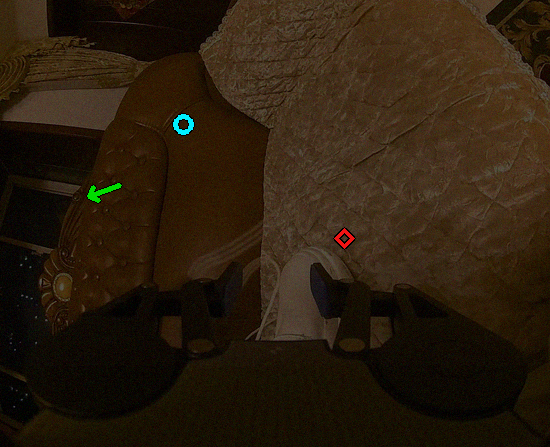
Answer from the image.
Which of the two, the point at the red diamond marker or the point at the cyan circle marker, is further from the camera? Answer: The point at the cyan circle marker
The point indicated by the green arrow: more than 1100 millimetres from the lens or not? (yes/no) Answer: No
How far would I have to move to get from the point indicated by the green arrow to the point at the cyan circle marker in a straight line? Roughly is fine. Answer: 367 millimetres
